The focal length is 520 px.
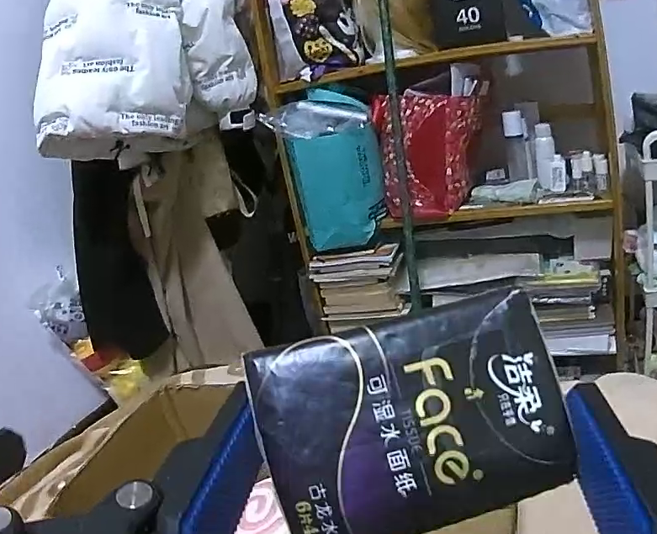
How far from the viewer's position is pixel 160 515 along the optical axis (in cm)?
7.4

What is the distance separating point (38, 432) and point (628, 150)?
1.472 metres

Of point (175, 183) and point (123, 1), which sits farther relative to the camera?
point (175, 183)

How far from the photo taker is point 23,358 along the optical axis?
111.4 centimetres

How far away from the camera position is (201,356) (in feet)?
4.052

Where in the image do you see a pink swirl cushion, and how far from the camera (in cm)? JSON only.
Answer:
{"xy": [260, 530], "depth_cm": 27.0}

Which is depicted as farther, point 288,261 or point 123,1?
point 288,261

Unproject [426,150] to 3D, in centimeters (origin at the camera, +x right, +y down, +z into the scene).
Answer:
(18.9, -22.7, 98.5)

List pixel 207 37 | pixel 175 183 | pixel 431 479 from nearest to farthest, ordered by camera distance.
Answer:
pixel 431 479 < pixel 207 37 < pixel 175 183

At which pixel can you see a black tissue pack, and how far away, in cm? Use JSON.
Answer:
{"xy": [411, 437], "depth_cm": 9.7}

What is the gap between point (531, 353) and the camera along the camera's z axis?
3.90 inches

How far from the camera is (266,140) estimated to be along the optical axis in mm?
1277

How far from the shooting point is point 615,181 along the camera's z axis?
33.95 inches

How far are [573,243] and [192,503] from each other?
1094 mm

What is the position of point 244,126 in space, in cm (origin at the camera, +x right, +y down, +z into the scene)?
(-17.7, -28.3, 102.9)

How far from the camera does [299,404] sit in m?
0.103

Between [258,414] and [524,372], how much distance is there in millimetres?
55

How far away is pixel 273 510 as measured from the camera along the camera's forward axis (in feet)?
0.930

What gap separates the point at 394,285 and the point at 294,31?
57.7 cm
